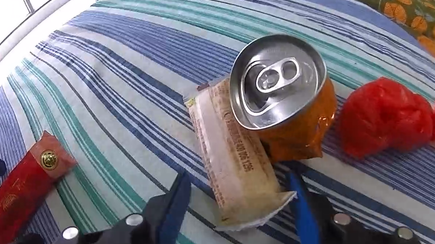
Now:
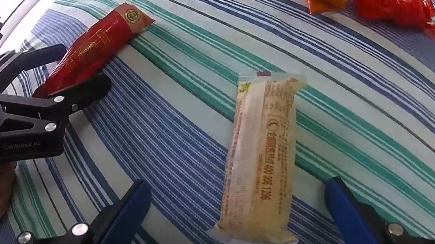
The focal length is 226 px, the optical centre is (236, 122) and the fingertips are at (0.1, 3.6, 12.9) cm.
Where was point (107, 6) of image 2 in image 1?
[41, 111]
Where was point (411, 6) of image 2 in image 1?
[417, 123]
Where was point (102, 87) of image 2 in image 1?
out of view
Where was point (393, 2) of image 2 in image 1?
[393, 125]
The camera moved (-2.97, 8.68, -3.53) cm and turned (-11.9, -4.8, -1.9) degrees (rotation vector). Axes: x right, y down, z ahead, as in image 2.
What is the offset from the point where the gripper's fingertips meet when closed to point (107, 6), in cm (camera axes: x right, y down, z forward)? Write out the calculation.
Match in image 1: (41, 111)
Lens distortion: too large to triangulate
Depth by eye ~ 21.2 cm
Right of the camera ~ -15.5 cm
Down from the camera ~ -14.1 cm
Offset = (right, down, depth) - fingertips = (-15.5, -14.1, 21.2) - (0.1, 3.6, 12.9) = (-15.6, -17.7, 8.3) cm
Would the fingertips close on that exact spot? no
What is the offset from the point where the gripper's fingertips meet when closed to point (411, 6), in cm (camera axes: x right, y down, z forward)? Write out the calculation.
Match in image 1: (417, 123)
Lens distortion: too large to triangulate
Depth by eye ~ 13.2 cm
Right of the camera ~ 15.3 cm
Down from the camera ~ -10.3 cm
Offset = (right, down, depth) - fingertips = (15.3, -10.3, 13.2) - (0.1, 3.6, 12.9) = (15.2, -13.9, 0.3) cm
Would the fingertips close on that exact spot? no
